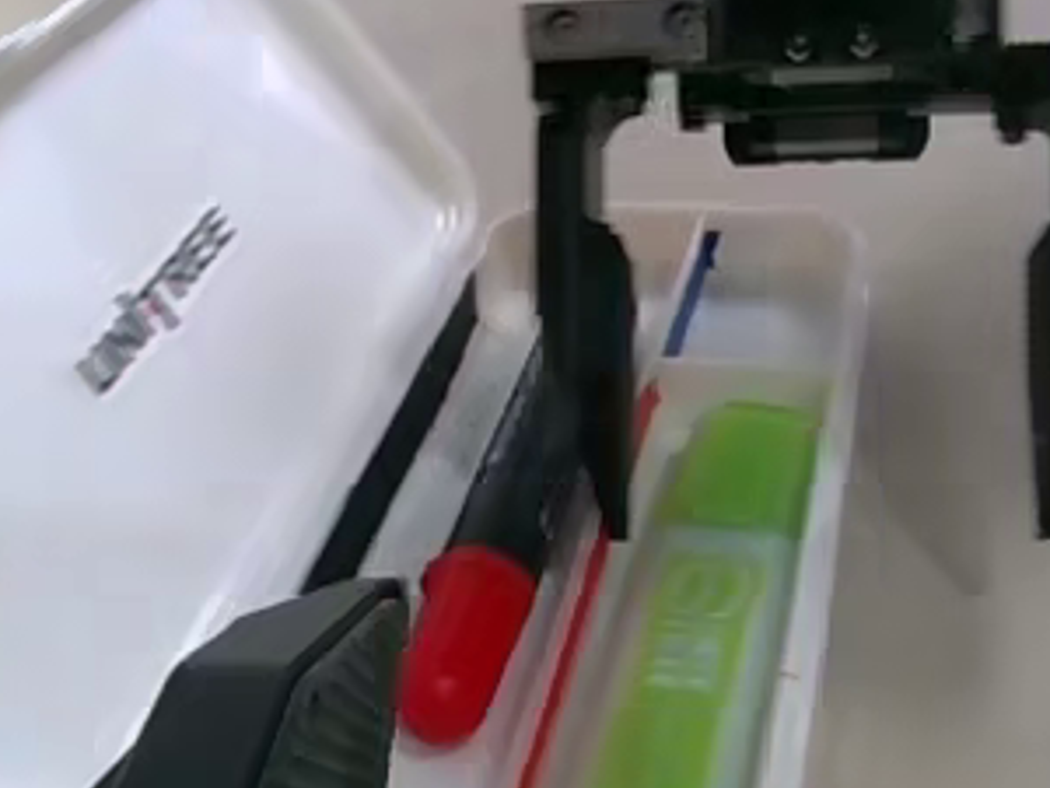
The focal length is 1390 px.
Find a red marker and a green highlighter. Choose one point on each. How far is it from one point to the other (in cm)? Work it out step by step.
Red marker: at (498, 544), depth: about 24.4 cm
Green highlighter: at (691, 677), depth: about 22.7 cm
Offset across the image: about 4.0 cm
Depth offset = 24.4 - 22.7 = 1.7 cm
Distance = sqrt(offset across the image^2 + depth offset^2) = sqrt(4.0^2 + 1.7^2) = 4.3 cm
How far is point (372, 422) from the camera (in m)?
0.241
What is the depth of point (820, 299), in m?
0.305
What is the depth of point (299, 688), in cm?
7.7
